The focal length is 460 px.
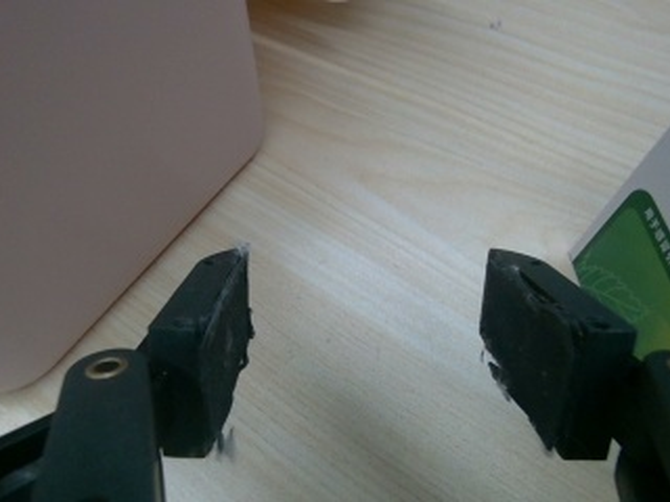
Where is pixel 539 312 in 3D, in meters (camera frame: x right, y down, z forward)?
(0.035, 0.011, 0.078)

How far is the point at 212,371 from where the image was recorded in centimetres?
7.4

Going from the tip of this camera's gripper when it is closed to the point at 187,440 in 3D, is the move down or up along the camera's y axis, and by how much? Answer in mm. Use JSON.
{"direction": "down", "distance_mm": 22}

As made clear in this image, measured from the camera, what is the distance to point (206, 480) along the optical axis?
133mm

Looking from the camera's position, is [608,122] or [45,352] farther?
[608,122]

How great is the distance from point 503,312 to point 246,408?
0.297 feet

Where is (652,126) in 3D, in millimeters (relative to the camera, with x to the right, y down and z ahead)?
(142, -56, 205)

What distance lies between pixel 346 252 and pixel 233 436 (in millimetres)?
75

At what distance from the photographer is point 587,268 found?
0.159 meters

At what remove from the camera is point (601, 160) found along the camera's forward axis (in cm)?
19.5

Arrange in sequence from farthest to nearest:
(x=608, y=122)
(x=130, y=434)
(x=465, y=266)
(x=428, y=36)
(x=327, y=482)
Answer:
(x=428, y=36), (x=608, y=122), (x=465, y=266), (x=327, y=482), (x=130, y=434)

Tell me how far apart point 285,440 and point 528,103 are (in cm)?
18.1

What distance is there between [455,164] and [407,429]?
111mm

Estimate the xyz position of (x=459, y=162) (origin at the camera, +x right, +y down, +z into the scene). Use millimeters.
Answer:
(53, -38, 195)

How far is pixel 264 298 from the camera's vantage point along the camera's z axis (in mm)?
163

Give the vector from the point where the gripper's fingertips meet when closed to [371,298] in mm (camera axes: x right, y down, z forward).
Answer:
(7, 8, 51)

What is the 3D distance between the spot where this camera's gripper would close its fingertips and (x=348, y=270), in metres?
0.056

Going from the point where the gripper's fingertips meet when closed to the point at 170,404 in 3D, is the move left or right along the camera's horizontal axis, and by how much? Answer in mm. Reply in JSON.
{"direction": "left", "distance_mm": 32}

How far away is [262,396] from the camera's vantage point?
0.478 ft

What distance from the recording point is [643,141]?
7.90 inches

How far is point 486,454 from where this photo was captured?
0.137 metres

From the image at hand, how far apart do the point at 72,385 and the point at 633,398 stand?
3.21 inches

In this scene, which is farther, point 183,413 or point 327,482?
point 327,482

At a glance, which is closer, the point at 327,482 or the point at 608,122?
the point at 327,482

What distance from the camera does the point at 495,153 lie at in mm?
197

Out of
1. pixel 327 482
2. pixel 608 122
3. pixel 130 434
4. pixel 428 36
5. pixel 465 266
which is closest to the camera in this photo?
pixel 130 434

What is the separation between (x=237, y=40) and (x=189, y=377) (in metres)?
0.125
